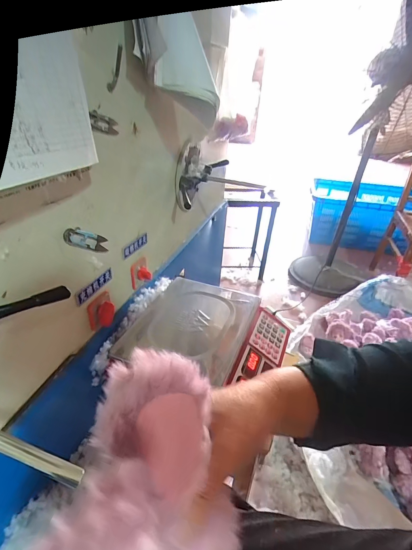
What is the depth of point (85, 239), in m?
0.52
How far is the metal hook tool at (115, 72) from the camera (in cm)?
48.2
